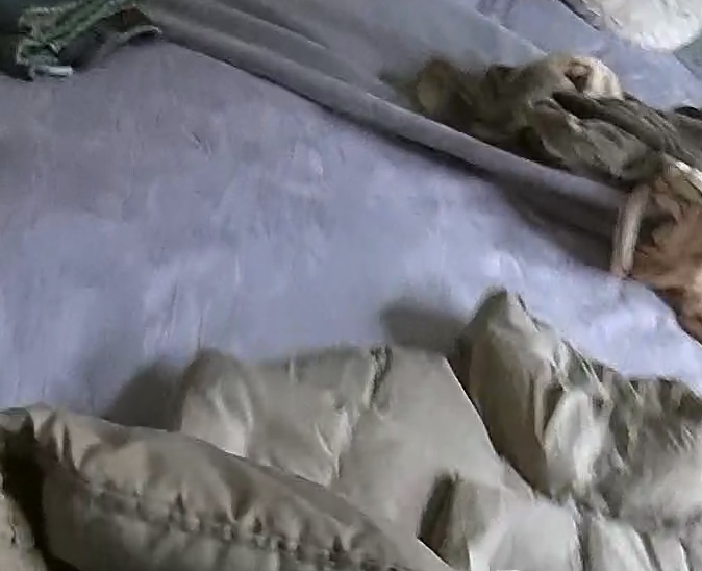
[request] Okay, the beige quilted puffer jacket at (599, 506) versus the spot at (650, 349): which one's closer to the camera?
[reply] the beige quilted puffer jacket at (599, 506)
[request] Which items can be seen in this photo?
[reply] A puffy beige item, crumpled olive-brown and orange-brown fabrics, a dark green item with lighter edging, and a whitish item lie on a bluish-purple fabric surface.
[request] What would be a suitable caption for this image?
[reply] Rumpled garments and fabrics scattered over a pale bluish-purple cloth.
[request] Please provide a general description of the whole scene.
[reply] The photo shows a pale bluish-purple fabric surface with a long raised fold running diagonally across its upper part. A puffy, stitched beige item fills the lower part, while crumpled olive-brown and orange-brown fabrics lie toward the right. A dark green item with lighter green edging is partly visible in the upper left corner.
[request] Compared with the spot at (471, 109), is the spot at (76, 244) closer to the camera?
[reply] yep
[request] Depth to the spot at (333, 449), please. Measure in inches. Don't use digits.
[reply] fourteen inches
